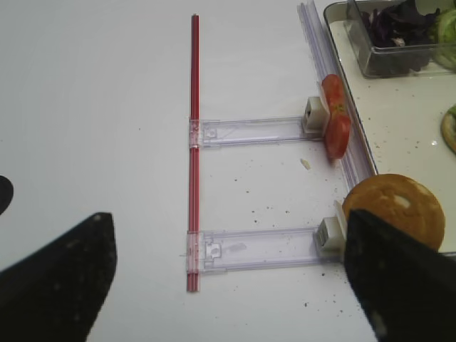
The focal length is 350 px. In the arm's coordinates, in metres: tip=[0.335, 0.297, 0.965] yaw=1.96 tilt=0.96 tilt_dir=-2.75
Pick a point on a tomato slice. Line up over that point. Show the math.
Tomato slice: at (338, 131)
Going straight down, the gripper lands at: (229, 325)
Error right in the image ≈ 0.109 m
Error up in the image ≈ 0.169 m
Image right, in the arm's axes = (cos(yaw), sin(yaw)) = (cos(1.96), sin(1.96)) = (-0.379, 0.925)
Image up, in the arm's axes = (-sin(yaw), cos(yaw)) = (-0.925, -0.379)
Move = error right * image right + error up * image up = 0.109 * (-0.379, 0.925) + 0.169 * (-0.925, -0.379) = (-0.198, 0.037) m
New position = tip + move = (0.335, 0.297) + (-0.198, 0.037) = (0.137, 0.334) m
Distance to move = sqrt((-0.198)^2 + 0.037^2) = 0.201 m
Lined up before moving (within 0.02 m)? 0.201 >= 0.02, so no
